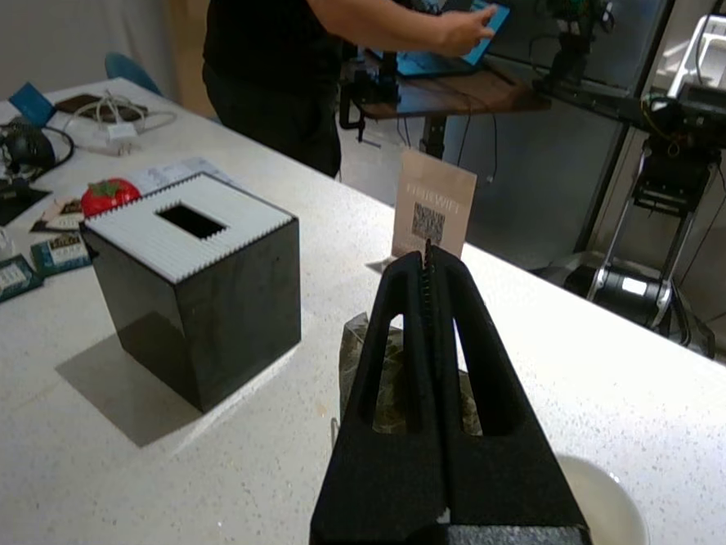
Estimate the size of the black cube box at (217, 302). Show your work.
Physical size ≈ 20.4 cm
Edges: (171, 186), (248, 380)
Apparent size = sqrt((248 - 171)^2 + (380 - 186)^2) = 209 px
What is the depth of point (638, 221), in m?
1.50
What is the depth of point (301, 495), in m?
0.44
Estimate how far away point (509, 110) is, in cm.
133.4
